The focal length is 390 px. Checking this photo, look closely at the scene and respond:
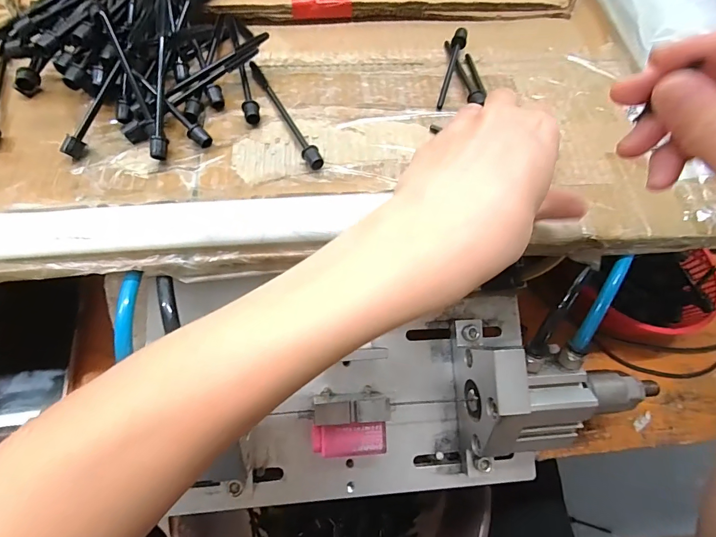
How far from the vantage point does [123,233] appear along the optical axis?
0.201m

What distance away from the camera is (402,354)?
0.949 ft

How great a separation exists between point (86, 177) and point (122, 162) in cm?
2.2

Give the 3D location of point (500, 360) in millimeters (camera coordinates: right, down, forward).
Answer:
(84, 55, 230)

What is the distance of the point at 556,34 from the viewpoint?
0.309m

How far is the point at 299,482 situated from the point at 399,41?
329 millimetres

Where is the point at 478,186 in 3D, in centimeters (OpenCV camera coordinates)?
(4.4, -3.0, 14.1)

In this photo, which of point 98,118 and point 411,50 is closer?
point 98,118

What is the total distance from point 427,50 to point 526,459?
315 mm

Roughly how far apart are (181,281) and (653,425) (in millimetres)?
382

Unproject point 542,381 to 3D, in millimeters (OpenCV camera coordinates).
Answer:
(115, 71, 241)

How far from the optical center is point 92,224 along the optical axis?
20.0cm

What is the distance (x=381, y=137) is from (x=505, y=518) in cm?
43.3

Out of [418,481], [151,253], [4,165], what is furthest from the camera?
[418,481]

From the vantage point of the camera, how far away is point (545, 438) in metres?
0.253

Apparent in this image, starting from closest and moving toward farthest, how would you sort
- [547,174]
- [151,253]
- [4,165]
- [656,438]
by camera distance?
1. [547,174]
2. [151,253]
3. [4,165]
4. [656,438]

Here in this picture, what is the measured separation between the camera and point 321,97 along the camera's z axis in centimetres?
26.4

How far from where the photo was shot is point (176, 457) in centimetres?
12.9

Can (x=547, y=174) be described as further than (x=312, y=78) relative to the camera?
No

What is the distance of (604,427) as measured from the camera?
1.053 feet

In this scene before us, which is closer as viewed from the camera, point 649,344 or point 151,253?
point 151,253

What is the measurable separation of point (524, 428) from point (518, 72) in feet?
0.816

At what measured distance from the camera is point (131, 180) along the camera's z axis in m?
0.228
